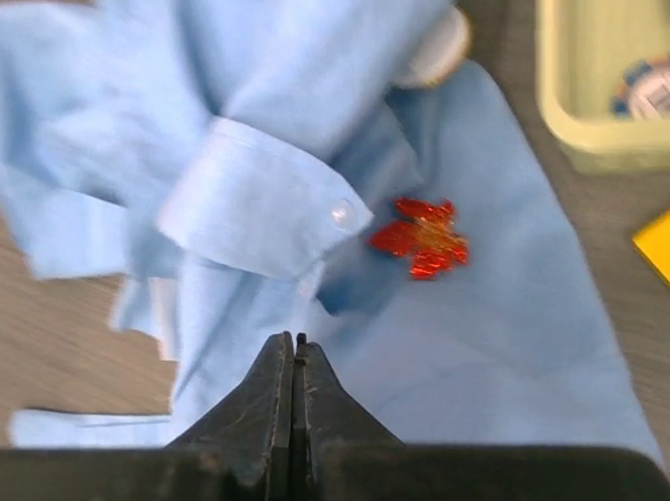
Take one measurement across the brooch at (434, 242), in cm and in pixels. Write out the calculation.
Real size ≈ 3.9 cm
Endpoints: (398, 214), (461, 264)
Size in pixels = √((461 - 398)² + (264 - 214)²) = 80 px
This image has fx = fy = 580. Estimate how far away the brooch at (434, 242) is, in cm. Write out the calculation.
Distance = focal length × real size / size in pixels = 580 × 3.9 / 80 = 28.3 cm
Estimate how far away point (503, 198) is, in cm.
26.9
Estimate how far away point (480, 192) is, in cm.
27.2
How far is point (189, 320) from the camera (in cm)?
23.0
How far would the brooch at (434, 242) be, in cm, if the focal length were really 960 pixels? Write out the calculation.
Distance = focal length × real size / size in pixels = 960 × 3.9 / 80 = 46.8 cm
